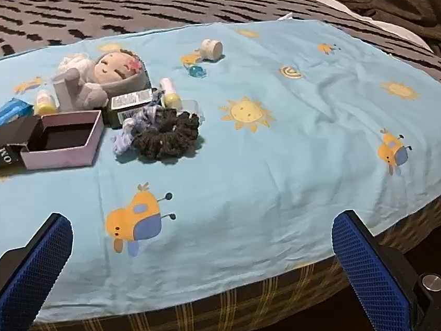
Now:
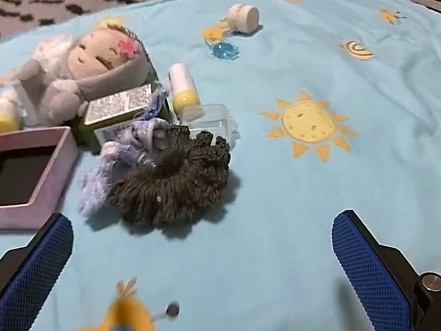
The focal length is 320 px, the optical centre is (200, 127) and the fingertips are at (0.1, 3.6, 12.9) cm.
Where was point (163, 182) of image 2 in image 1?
[163, 134]
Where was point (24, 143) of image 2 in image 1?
[67, 121]
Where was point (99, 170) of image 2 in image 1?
[124, 132]
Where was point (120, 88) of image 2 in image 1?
[130, 90]
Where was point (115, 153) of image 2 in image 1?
[133, 123]
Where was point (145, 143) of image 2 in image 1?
[150, 118]
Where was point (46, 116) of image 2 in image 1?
[81, 105]
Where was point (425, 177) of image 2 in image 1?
[319, 143]
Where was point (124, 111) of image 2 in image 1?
[136, 103]
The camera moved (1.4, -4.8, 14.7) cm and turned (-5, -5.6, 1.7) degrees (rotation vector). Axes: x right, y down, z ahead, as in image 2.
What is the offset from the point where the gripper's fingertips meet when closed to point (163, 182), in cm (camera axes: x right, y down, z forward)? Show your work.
Match in image 1: (163, 134)
Lens distortion: small
With the camera's turn undone = (163, 134) rotated by (5, 5.6, -1.7) degrees = (194, 107)
Parallax in y = 107 - 182 = -75 px
Pixels from centre = 107 - 127 = -20 px
Depth = (focal length * move down - pixels from centre * move ahead) / parallax = (320 * (-4.8) - (-20) * 14.7) / (-75) = (-1536 - (-294)) / (-75) = -1242 / (-75) = 16.6 cm
Right of the camera = (x - centre x) * depth / focal length = (163 - 200) * 16.6 / 320 = -1.9 cm
Down from the camera = (y - centre y) * depth / focal length = (182 - 127) * 16.6 / 320 = 2.9 cm
Offset = (right, down, depth) - fingertips = (-1.9, 2.9, 16.6) - (0.1, 3.6, 12.9) = (-2.0, -0.7, 3.7) cm
Would closing now pinch that exact spot? no
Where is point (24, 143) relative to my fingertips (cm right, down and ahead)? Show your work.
Match in image 1: (67, 121)
Lens distortion: too large to triangulate
Depth ~ 22.5 cm
Right of the camera ~ -13.8 cm
Down from the camera ~ 1.2 cm
Offset = (right, down, depth) - fingertips = (-13.8, 1.2, 22.5) - (0.1, 3.6, 12.9) = (-13.9, -2.4, 9.6) cm
Would closing now pinch that exact spot? no
